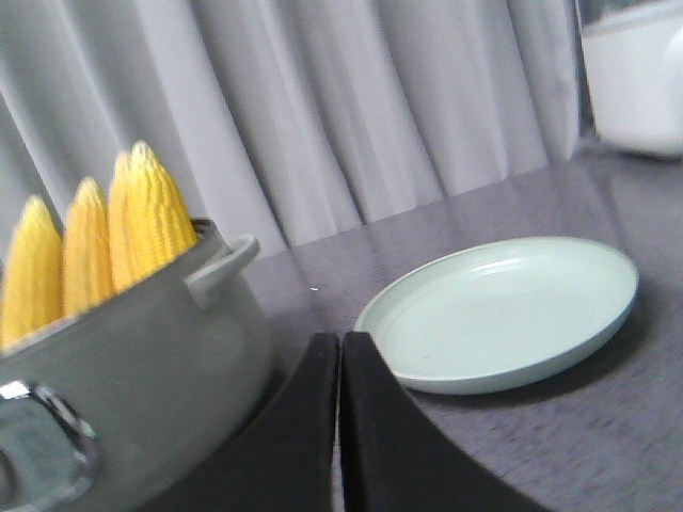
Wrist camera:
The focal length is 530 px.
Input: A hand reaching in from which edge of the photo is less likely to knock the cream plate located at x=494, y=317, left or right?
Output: left
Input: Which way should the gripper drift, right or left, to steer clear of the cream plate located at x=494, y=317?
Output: left
